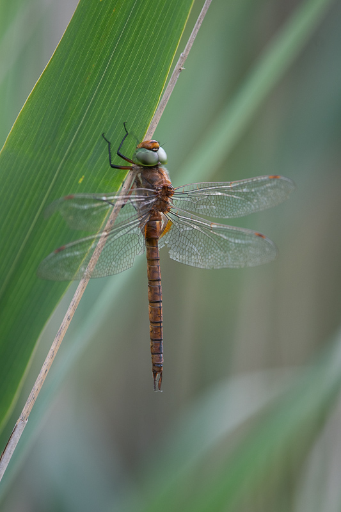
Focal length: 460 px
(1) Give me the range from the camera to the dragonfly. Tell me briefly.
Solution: Close to 127 millimetres.
